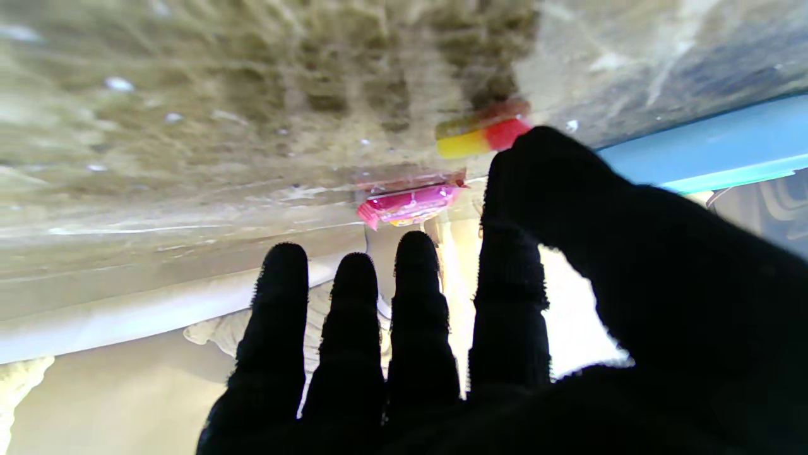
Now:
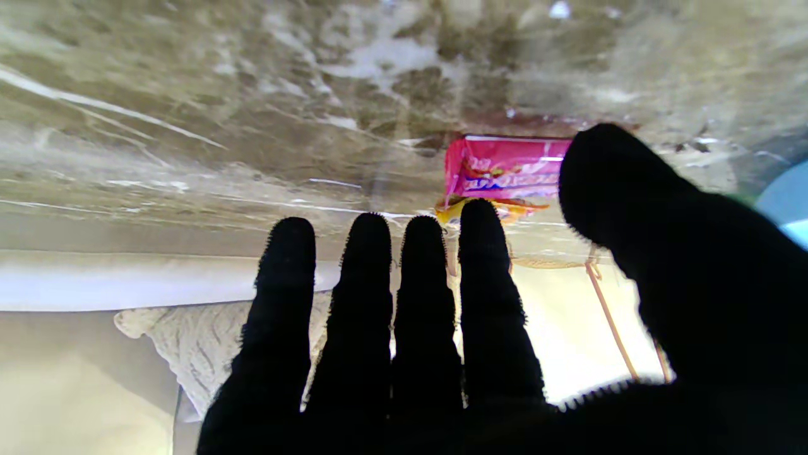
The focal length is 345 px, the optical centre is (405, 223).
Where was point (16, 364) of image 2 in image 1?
[125, 380]
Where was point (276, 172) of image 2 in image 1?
[272, 225]
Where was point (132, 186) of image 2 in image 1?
[178, 247]
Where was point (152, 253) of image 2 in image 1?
[196, 279]
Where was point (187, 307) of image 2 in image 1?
[234, 314]
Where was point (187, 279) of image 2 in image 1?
[227, 293]
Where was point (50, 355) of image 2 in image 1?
[147, 369]
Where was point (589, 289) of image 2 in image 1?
hidden
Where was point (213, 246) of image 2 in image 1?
[240, 264]
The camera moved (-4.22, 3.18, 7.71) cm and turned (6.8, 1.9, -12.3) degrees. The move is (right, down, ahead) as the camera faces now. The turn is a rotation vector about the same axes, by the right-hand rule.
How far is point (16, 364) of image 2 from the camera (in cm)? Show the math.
Match in image 1: (125, 380)
Lens distortion: too large to triangulate
Depth ≈ 28.2 cm
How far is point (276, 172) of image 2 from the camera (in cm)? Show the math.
Match in image 1: (272, 225)
Lens distortion: small
Corrected for the turn = (272, 225) rotated by (-6.8, -1.9, 12.3) degrees = (257, 236)
Parallax in y = 236 − 172 = 64 px
Pixels from centre = 236 − 223 = 13 px
Depth = (focal length × move down − pixels from centre × move ahead) / parallax = (345 × 3.18 − 13 × 7.71) / 64 = (1097.1 − 100.23) / 64 = 996.87 / 64 = 15.6 cm
